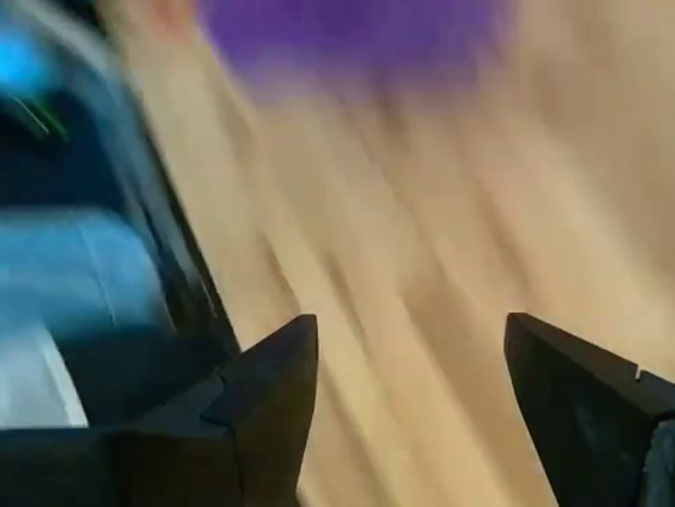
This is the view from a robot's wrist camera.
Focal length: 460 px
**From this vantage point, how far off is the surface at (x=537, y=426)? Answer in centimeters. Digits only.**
8.7

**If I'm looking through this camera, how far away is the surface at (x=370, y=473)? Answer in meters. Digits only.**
0.326

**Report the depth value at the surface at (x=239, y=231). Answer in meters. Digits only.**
0.419

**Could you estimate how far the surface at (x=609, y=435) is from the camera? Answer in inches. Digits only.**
2.5

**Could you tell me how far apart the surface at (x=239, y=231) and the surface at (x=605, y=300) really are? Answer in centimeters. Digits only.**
30.3

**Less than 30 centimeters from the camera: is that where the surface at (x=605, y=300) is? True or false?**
true

